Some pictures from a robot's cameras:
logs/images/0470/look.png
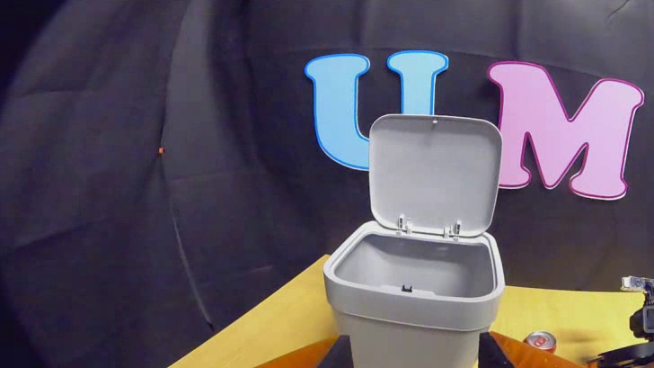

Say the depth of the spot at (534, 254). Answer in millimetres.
550 millimetres

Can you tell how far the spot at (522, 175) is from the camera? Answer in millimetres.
501 millimetres

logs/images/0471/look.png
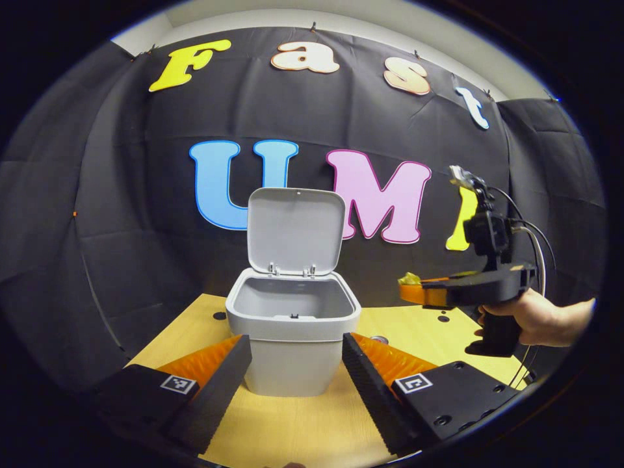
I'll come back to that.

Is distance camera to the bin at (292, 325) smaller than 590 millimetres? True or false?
true

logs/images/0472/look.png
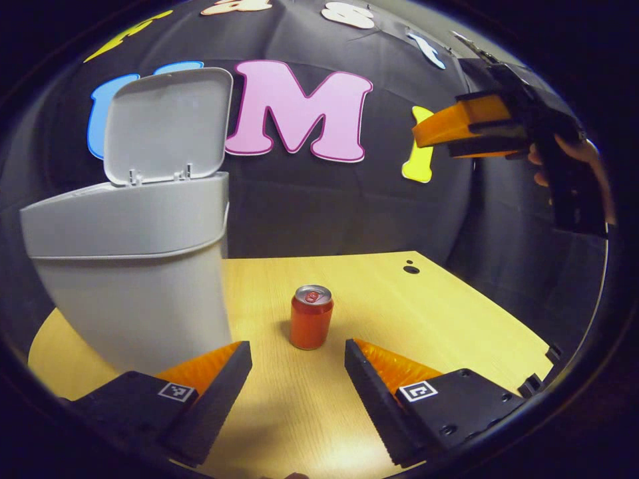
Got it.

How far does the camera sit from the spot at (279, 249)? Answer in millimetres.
619 millimetres

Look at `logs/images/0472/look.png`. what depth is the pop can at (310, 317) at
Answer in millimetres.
290 millimetres

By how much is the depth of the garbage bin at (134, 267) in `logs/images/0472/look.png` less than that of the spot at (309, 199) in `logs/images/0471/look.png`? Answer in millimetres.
308 millimetres

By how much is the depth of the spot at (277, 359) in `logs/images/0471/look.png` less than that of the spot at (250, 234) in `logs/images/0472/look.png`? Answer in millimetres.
289 millimetres

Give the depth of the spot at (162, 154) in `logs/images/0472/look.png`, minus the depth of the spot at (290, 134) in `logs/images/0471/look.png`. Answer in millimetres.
-326 millimetres

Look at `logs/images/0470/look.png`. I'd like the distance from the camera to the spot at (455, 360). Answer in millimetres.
262 millimetres

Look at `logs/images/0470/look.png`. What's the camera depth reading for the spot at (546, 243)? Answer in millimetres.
524 millimetres

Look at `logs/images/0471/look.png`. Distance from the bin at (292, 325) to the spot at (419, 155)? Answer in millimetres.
666 millimetres

